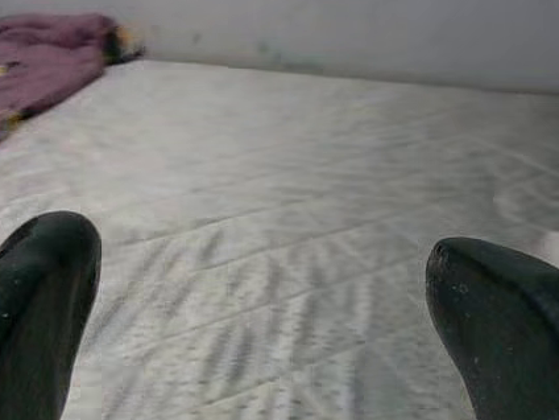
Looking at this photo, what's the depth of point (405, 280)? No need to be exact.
About 69 cm.
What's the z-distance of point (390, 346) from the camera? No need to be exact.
About 59 cm.
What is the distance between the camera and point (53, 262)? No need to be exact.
About 8 cm.
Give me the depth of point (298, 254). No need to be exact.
About 73 cm.
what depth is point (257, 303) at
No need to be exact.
About 64 cm.
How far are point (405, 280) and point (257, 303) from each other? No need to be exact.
About 19 cm.
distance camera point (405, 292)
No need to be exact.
About 67 cm.
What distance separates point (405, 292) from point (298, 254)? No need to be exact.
About 15 cm.
